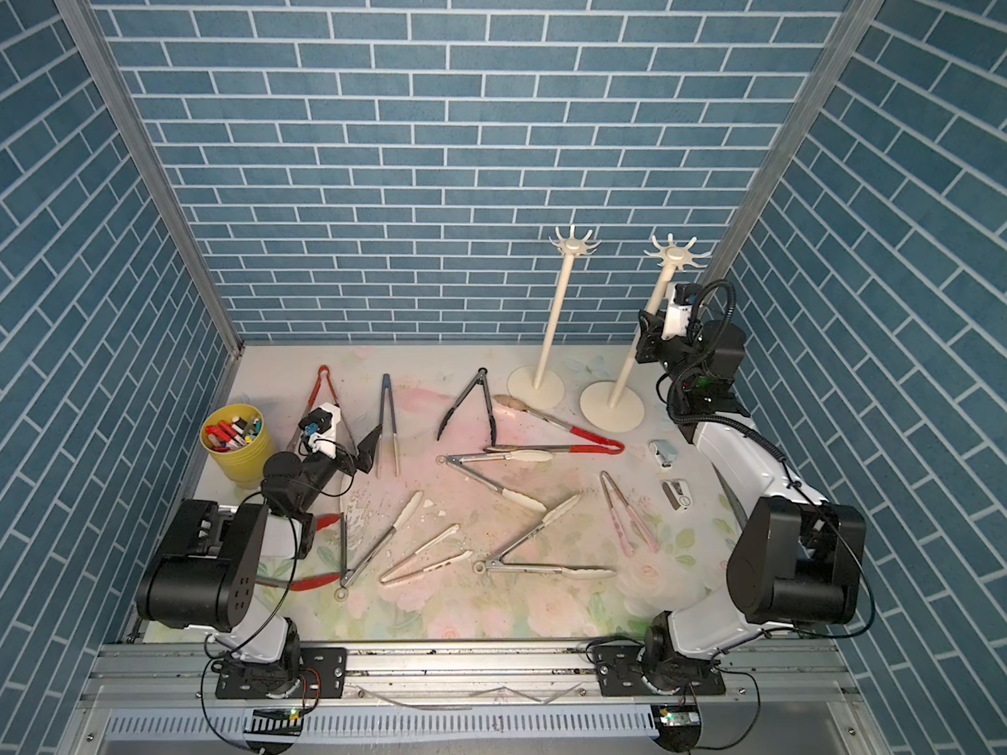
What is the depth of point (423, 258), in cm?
107.0
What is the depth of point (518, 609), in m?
0.819
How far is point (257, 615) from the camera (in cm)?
57.7
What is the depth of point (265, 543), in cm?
58.0
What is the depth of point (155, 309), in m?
0.927
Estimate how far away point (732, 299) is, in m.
0.591
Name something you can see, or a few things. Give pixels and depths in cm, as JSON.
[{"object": "black tipped steel tongs", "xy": [480, 377], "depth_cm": 115.5}, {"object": "steel tongs cream tips", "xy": [521, 499], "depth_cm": 92.4}, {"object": "aluminium base rail", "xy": [476, 694], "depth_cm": 73.6}, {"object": "small white tongs", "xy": [389, 576], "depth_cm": 85.1}, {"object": "steel tongs white tips", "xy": [342, 595], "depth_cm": 83.0}, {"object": "steel tongs cream ends", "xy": [497, 563], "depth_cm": 84.9}]
